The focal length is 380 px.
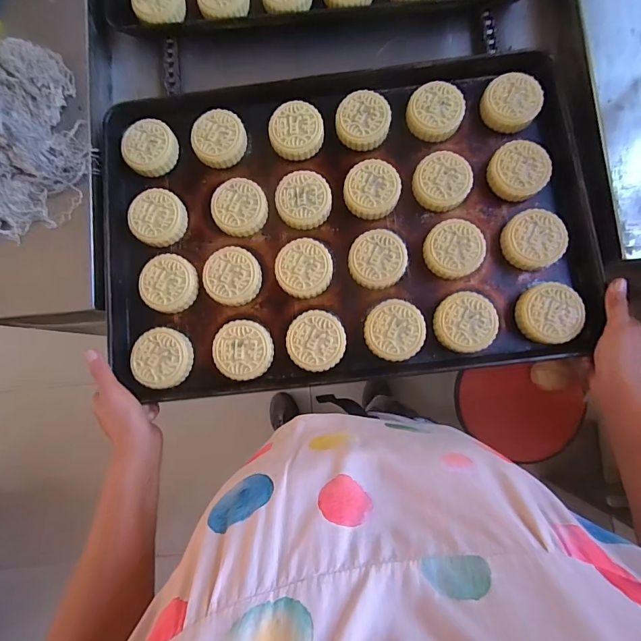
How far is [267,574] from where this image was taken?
20.9 cm

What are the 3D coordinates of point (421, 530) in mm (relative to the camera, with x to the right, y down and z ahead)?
(61, 127, 231)

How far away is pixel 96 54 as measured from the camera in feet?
1.78

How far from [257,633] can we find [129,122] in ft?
1.88

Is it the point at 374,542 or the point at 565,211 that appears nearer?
the point at 374,542

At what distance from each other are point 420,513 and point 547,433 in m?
0.76

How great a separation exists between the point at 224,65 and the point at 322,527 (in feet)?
2.08

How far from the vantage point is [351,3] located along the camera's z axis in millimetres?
534

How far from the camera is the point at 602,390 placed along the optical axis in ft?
1.39

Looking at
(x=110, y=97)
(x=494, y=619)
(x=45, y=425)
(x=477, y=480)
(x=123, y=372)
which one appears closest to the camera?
(x=494, y=619)

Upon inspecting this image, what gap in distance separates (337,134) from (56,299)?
0.45 meters

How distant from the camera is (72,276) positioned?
1.816 feet

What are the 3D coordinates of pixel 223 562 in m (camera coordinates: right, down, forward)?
(-0.056, 0.138, 0.219)

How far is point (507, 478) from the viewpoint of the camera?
0.26 m

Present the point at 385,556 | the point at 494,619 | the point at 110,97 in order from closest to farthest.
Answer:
1. the point at 494,619
2. the point at 385,556
3. the point at 110,97

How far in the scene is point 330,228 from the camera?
0.51m

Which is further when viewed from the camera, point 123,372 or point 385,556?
point 123,372

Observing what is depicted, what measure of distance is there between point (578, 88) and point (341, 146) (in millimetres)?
319

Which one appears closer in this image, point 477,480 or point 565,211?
point 477,480

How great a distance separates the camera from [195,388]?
0.48 m

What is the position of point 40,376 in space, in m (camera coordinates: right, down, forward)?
(-1.098, 0.221, 1.508)

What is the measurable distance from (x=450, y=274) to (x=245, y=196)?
10.78 inches

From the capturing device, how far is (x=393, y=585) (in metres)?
0.21
